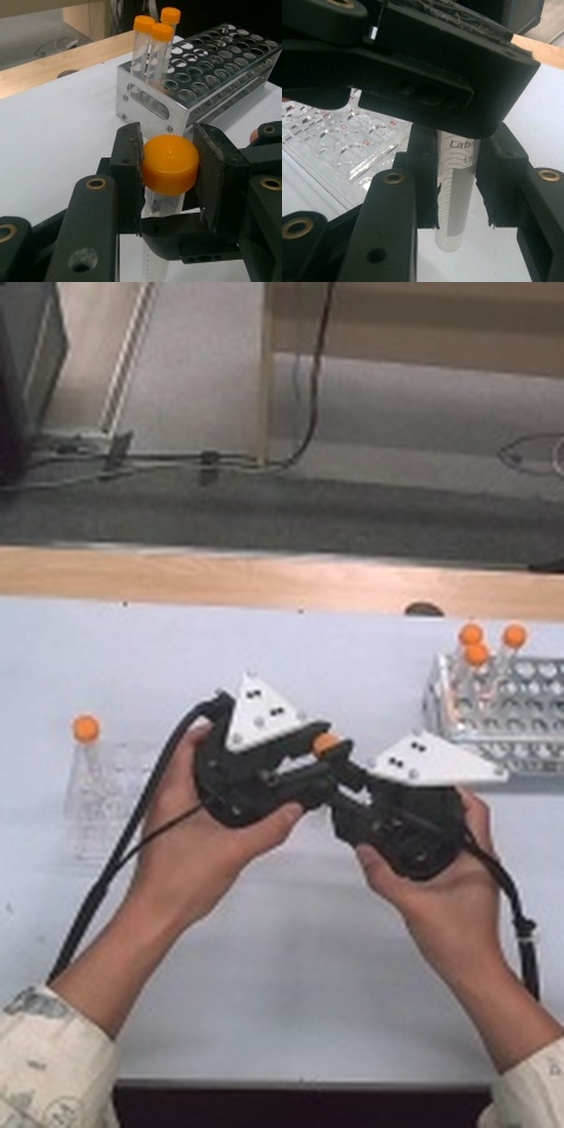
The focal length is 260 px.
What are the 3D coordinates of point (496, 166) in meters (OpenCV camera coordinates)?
(0.023, 0.008, 0.077)

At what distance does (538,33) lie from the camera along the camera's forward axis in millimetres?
1884

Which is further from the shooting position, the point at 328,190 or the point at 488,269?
the point at 328,190

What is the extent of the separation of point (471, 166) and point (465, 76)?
4.0 cm

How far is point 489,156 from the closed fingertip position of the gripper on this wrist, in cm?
2.9

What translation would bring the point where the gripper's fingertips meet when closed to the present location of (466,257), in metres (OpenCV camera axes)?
(0.016, 0.076, 0.070)

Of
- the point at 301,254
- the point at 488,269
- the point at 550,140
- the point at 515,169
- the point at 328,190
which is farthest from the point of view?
the point at 550,140

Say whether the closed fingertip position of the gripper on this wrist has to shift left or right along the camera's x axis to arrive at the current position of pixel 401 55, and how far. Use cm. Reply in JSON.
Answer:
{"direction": "left", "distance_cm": 2.0}

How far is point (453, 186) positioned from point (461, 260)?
109mm

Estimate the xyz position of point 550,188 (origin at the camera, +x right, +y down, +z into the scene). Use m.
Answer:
(0.034, 0.013, 0.067)

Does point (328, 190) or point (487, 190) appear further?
point (328, 190)

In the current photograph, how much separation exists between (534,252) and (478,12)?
1.489m

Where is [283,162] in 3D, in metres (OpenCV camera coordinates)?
(-0.136, 0.021, 0.256)

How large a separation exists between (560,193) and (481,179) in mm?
31

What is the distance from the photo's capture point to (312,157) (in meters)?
0.257

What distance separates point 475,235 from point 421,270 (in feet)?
0.156

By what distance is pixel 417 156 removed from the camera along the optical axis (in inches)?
3.08

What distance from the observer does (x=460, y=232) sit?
127 millimetres

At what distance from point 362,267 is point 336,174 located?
0.205 metres

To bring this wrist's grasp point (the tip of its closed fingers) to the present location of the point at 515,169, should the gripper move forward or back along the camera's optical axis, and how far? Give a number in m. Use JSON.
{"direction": "back", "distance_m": 0.035}

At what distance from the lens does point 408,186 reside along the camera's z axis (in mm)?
70

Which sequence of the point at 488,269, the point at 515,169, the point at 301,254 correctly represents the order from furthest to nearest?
the point at 488,269
the point at 515,169
the point at 301,254

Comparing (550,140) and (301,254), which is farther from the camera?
(550,140)

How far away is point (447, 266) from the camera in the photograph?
0.587 ft

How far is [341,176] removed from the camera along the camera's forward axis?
0.781 feet

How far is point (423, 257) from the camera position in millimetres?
184

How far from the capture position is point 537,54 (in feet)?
1.328
